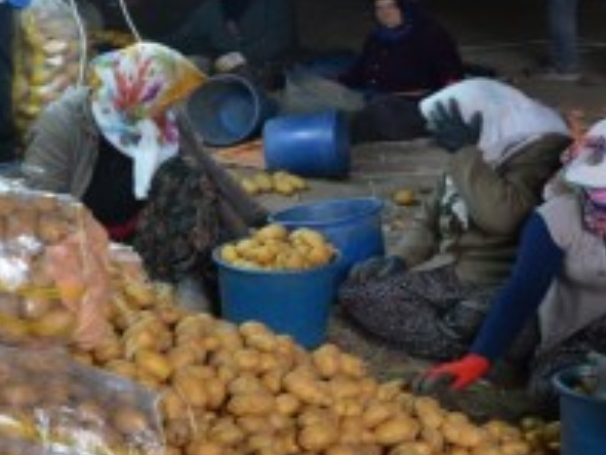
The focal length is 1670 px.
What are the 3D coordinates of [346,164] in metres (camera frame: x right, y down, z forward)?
(0.21, -0.30, 7.96)

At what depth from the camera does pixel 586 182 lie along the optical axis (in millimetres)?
4767

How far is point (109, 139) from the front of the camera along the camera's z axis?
6399 mm

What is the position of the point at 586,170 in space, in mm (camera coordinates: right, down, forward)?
(808, -163, 4766)

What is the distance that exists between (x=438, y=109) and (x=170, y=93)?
1.03 m

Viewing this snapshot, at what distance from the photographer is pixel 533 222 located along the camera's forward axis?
4992 millimetres

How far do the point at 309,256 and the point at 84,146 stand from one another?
134cm

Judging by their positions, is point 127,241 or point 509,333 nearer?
point 509,333

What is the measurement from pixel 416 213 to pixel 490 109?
1.44 m

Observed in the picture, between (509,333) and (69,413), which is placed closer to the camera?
(69,413)

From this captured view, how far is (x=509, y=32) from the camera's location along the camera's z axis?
11948mm

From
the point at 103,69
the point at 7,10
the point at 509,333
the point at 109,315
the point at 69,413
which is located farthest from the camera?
the point at 7,10

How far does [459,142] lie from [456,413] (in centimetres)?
183

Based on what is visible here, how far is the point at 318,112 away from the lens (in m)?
8.30

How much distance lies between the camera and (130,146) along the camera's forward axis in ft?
20.9

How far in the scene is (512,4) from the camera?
12958 mm

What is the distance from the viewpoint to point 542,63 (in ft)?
35.3

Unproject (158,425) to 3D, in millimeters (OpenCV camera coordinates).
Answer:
(-311, 427, 3608)

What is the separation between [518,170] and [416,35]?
3.23 meters

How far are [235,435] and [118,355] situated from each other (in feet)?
1.15

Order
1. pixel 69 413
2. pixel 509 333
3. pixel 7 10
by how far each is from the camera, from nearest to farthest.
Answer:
pixel 69 413 → pixel 509 333 → pixel 7 10

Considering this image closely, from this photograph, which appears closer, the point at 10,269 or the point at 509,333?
the point at 10,269

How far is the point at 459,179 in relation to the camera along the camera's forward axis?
571 cm
